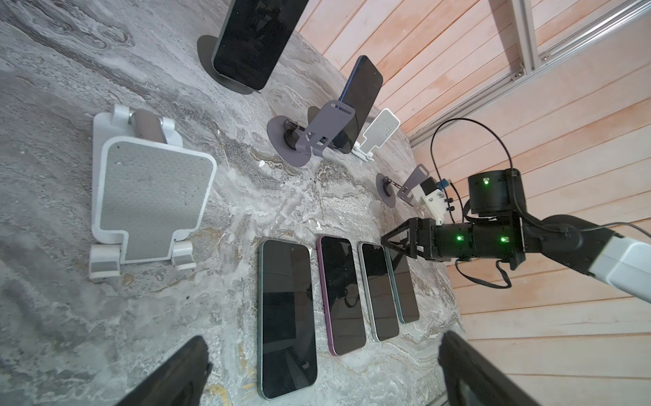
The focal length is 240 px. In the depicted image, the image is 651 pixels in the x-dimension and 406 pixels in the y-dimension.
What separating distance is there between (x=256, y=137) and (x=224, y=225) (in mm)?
135

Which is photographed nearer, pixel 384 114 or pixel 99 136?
pixel 99 136

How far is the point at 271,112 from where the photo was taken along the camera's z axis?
37.7cm

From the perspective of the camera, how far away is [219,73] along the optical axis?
0.964ft

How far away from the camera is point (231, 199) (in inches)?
10.62

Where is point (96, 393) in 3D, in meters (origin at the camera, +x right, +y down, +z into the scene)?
(-0.149, 0.116, 0.146)

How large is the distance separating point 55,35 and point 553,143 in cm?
96.2

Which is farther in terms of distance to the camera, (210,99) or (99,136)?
(210,99)

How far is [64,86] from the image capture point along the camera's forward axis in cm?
19.7

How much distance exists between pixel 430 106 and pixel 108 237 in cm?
89.0

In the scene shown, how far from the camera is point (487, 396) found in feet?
0.214

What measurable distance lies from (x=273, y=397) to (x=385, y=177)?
47.3cm

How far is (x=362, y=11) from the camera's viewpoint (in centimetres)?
55.0

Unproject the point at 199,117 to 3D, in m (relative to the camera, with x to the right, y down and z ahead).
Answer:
(-0.148, -0.093, 0.278)

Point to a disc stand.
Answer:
[208,57]

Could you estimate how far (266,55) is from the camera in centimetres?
30.2

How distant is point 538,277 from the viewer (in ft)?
1.994

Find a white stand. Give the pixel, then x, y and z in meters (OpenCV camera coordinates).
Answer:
(149, 191), at (-0.120, -0.007, 0.160)

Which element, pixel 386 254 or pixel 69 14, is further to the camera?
pixel 386 254
